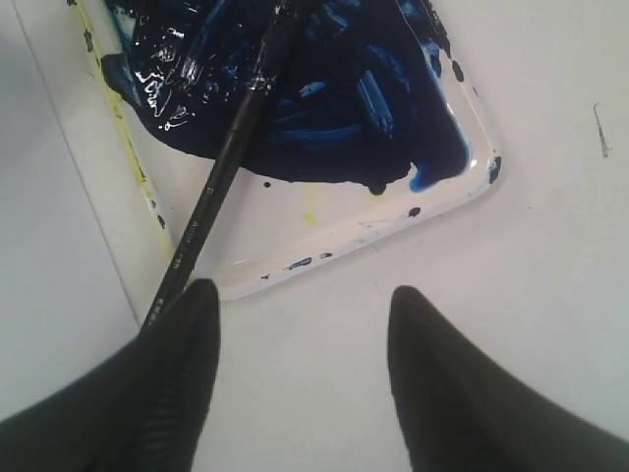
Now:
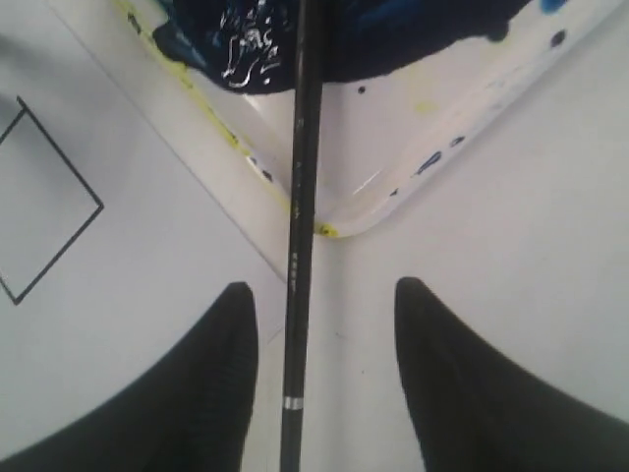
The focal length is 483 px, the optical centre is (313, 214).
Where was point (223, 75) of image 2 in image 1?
[151, 119]
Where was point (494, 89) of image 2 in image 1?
[363, 228]
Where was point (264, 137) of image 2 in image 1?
[171, 187]
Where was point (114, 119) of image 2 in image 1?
[26, 109]
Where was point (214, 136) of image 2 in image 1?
[123, 167]
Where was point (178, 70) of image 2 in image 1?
[113, 98]
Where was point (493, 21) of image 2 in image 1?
[379, 179]
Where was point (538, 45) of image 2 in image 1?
[400, 210]
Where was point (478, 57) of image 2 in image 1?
[360, 199]
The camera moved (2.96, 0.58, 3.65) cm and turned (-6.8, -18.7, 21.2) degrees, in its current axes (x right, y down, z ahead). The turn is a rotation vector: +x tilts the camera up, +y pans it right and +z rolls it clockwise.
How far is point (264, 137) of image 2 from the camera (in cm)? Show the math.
Match in image 1: (171, 187)
Lens distortion: small
Without the rotation = (171, 187) rotated by (6.8, 18.7, -21.2) degrees = (318, 155)
Shift in x = 318 - 264 = 54 px
Pixels from centre = 318 - 313 = 5 px
Depth = (focal length × move right - pixels from centre × move ahead) / shift = (483 × 2.96 - 5 × 3.65) / 54 = (1429.68 - 18.25) / 54 = 1411.43 / 54 = 26.1 cm
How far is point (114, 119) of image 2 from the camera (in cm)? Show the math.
Match in image 1: (26, 109)
Lens distortion: small
Without the rotation = (26, 109) rotated by (6.8, 18.7, -21.2) degrees = (179, 139)
Shift in x = 179 - 114 = 65 px
Pixels from centre = 179 - 313 = -134 px
Depth = (focal length × move right - pixels from centre × move ahead) / shift = (483 × 2.96 - (-134) × 3.65) / 65 = (1429.68 - (-489.1)) / 65 = 1918.78 / 65 = 29.5 cm
